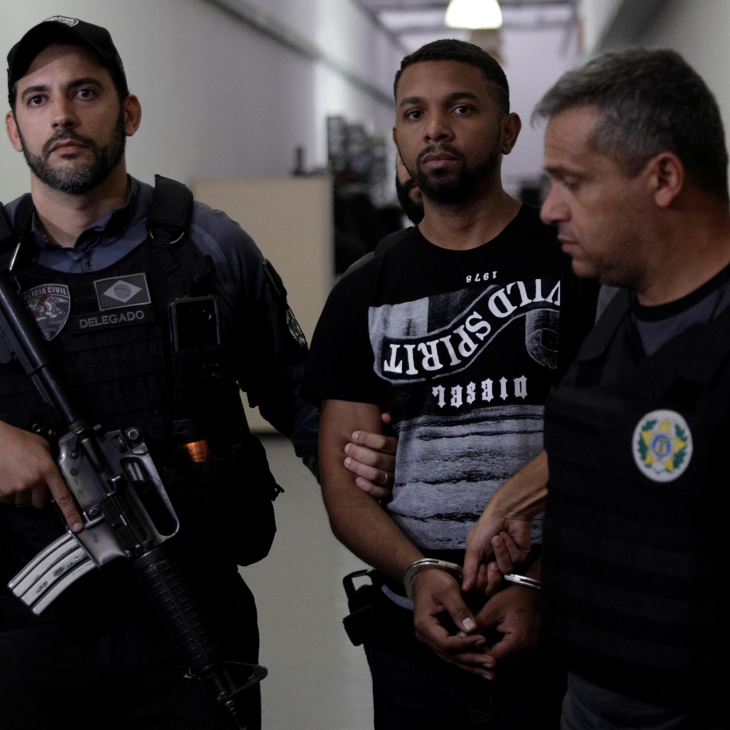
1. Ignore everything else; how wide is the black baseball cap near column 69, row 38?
~0.15m.
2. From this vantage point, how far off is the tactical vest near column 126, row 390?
~2.25m.
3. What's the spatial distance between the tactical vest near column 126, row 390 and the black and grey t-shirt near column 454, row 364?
~0.49m.
